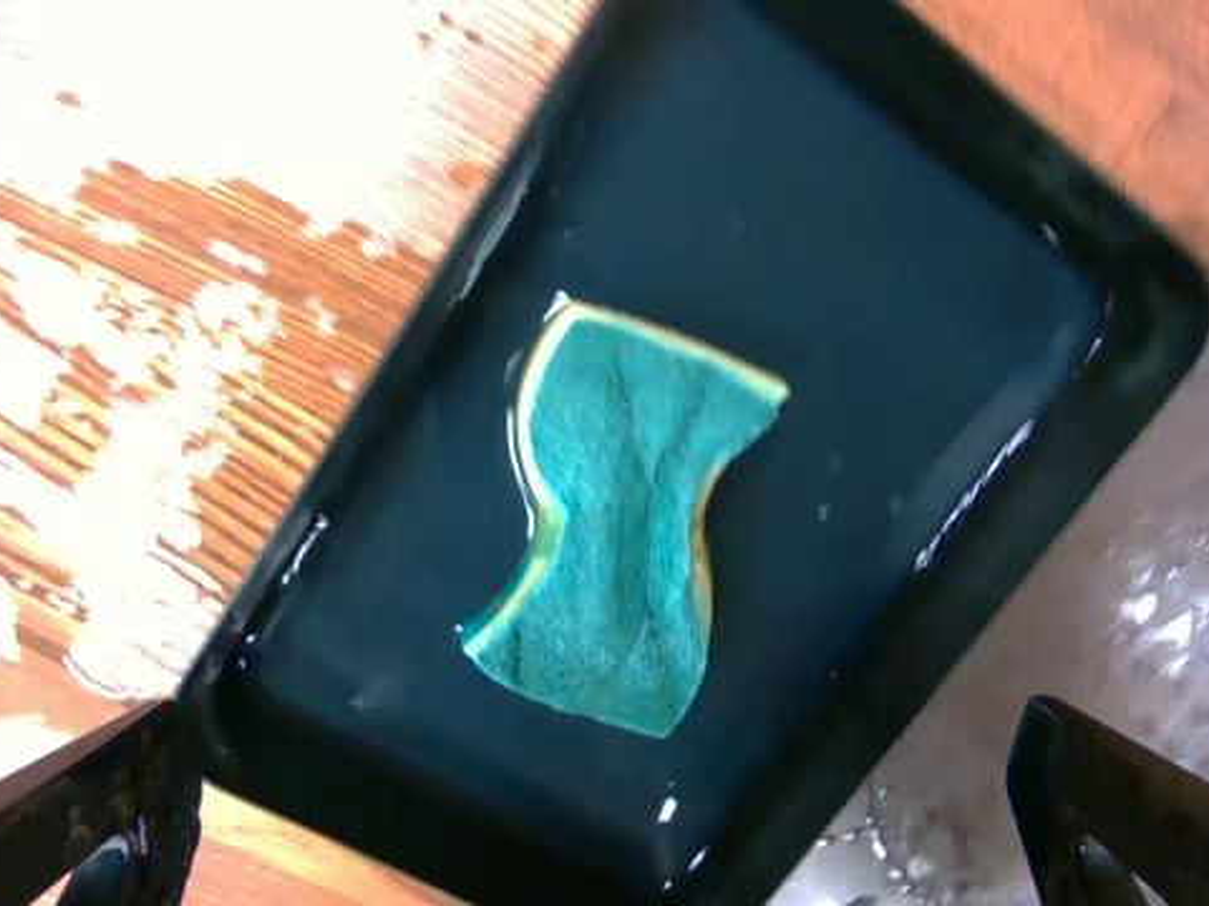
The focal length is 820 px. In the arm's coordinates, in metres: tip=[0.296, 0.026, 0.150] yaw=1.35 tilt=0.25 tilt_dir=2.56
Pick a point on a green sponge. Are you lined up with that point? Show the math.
Green sponge: pixel (641, 406)
Spot straight below the gripper: (558, 474)
Offset right in the image ≈ 0.023 m
Offset up in the image ≈ 0.018 m
Image right, in the arm's axes = (cos(yaw), sin(yaw)) = (cos(1.35), sin(1.35)) = (0.219, 0.976)
Image up, in the arm's axes = (-sin(yaw), cos(yaw)) = (-0.976, 0.219)
Move = offset right × image right + offset up × image up = 0.023 × (0.219, 0.976) + 0.018 × (-0.976, 0.219) = (-0.013, 0.026) m
Target = tip + move = (0.296, 0.026) + (-0.013, 0.026) = (0.283, 0.052) m
Distance to move = √((-0.013)² + 0.026²) = 0.029 m
Lined up (within 0.02 m)? 0.029 ≥ 0.02, so no
